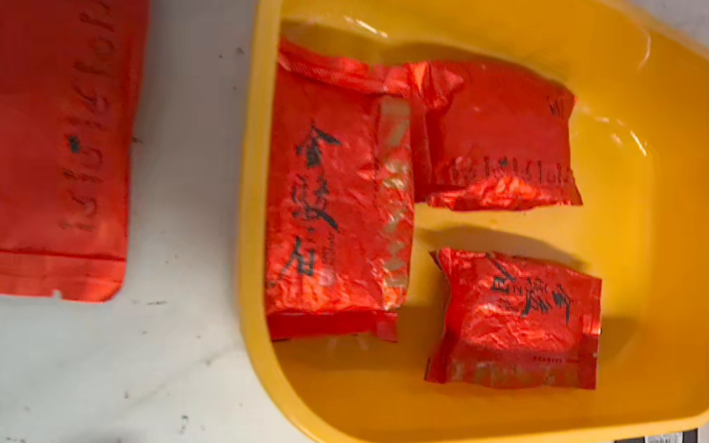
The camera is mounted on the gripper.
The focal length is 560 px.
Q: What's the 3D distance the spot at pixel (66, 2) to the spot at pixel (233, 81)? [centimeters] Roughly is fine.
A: approximately 5cm
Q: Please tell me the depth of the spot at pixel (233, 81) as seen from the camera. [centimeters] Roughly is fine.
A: approximately 23cm
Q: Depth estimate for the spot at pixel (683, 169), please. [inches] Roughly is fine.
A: approximately 11in
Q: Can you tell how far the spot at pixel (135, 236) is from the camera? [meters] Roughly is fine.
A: approximately 0.21m
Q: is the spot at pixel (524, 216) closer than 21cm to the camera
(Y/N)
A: N
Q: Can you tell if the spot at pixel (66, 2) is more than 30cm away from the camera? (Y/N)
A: N
